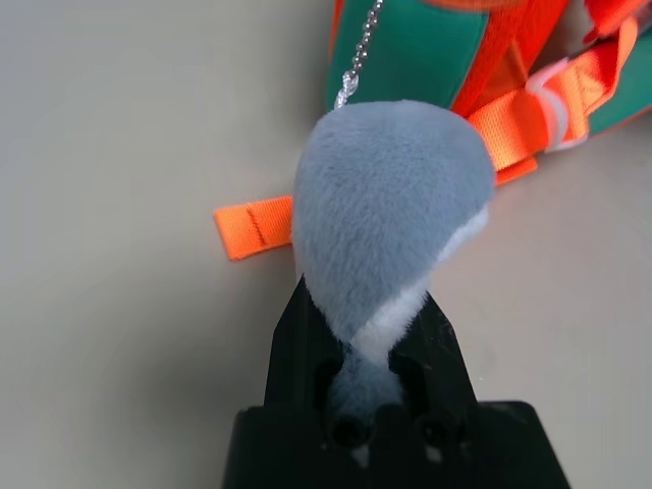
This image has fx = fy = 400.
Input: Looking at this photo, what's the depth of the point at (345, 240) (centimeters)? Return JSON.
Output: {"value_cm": 9.0}
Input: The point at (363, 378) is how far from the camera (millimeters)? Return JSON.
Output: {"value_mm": 81}
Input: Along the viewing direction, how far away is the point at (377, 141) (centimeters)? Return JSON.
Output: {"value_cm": 9.9}
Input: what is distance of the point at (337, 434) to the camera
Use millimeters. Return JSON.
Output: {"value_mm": 66}
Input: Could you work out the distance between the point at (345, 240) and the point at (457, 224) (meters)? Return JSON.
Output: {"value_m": 0.026}
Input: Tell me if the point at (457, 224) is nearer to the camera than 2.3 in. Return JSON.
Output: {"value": false}
